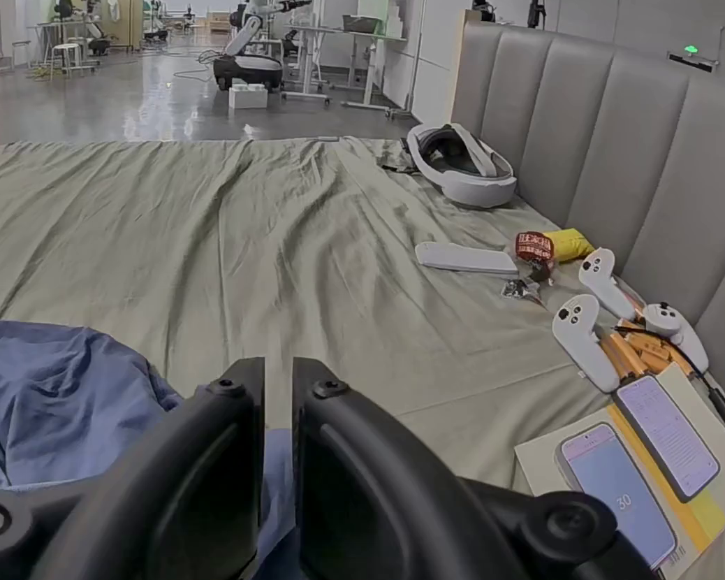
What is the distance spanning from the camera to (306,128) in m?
2.727

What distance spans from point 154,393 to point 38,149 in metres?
0.769

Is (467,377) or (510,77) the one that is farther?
(510,77)

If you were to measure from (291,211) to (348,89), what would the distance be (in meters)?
4.101

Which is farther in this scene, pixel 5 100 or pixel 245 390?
pixel 5 100

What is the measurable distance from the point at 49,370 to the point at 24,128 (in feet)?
10.483

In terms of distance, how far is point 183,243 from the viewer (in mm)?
490

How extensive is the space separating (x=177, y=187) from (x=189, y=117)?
260.2cm

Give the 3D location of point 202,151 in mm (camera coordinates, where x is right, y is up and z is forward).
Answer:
(-339, 291, 765)

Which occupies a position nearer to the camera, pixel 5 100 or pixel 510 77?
pixel 510 77

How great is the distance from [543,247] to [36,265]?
730 millimetres

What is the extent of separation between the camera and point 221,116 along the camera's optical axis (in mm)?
2784

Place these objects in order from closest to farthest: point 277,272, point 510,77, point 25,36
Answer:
point 277,272 < point 510,77 < point 25,36

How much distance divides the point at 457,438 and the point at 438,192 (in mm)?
530

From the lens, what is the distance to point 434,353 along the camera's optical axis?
1.397 feet

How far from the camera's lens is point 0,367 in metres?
0.265

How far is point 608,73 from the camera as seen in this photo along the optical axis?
0.525 metres

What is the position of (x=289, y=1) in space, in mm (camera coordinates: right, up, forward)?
(-598, 2733, 3053)

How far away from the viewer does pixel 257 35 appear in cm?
362.8

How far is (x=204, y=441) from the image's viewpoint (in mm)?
74

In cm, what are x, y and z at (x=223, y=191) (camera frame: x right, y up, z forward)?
(-23.5, 16.4, 63.3)

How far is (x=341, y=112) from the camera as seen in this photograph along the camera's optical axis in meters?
3.316

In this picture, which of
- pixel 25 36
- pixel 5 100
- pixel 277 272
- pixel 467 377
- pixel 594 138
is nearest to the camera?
pixel 467 377
